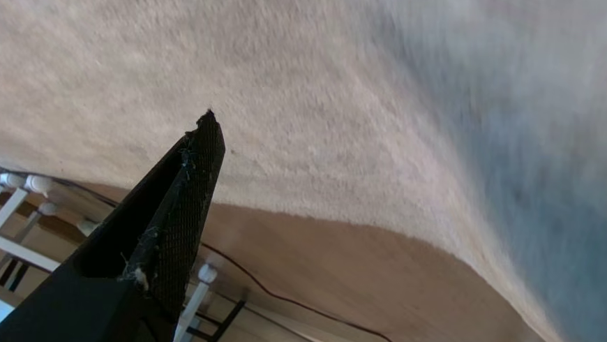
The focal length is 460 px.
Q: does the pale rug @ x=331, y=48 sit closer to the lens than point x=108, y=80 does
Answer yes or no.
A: yes
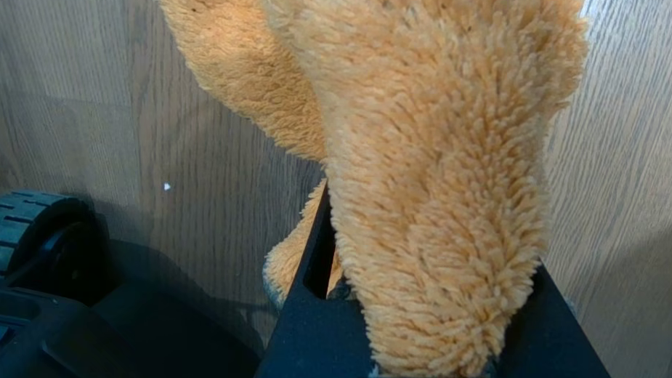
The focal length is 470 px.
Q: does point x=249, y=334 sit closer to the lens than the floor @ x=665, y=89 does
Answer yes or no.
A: no
